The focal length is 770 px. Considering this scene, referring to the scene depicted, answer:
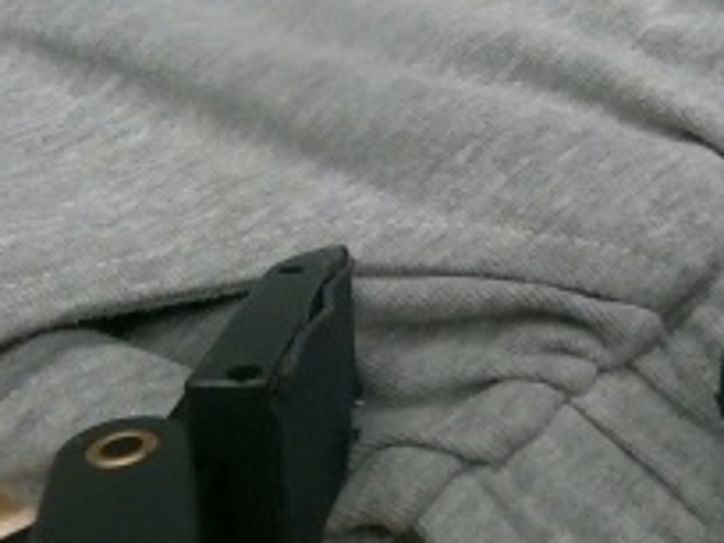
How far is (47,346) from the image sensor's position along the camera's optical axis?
0.330 feet

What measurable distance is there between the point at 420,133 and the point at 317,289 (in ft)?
0.14

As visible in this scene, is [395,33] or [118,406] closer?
[118,406]

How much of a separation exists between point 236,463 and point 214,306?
0.04 m

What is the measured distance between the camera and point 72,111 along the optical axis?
0.13 meters

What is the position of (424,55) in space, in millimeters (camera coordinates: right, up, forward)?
(11, 38, 133)

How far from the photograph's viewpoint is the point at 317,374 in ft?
0.26

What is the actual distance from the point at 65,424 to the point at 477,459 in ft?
0.16

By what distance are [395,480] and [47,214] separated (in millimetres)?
62

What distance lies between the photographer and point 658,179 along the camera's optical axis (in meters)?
0.11

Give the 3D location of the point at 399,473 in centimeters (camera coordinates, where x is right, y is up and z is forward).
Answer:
(0.5, -2.3, 8.9)

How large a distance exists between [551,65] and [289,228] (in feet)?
0.18

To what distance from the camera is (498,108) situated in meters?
0.12

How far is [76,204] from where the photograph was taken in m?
0.12

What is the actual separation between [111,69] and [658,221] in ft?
0.30

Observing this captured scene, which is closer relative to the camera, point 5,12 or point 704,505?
point 704,505

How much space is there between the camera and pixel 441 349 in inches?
3.86

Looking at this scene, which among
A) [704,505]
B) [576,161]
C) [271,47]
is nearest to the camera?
[704,505]

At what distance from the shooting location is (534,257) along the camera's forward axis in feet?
0.33

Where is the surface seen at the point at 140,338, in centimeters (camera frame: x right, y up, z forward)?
(-2.8, -0.9, 10.4)

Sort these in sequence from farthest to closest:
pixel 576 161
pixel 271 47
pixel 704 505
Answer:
pixel 271 47 > pixel 576 161 > pixel 704 505

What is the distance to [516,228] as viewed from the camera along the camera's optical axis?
0.344 ft

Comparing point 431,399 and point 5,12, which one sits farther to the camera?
point 5,12
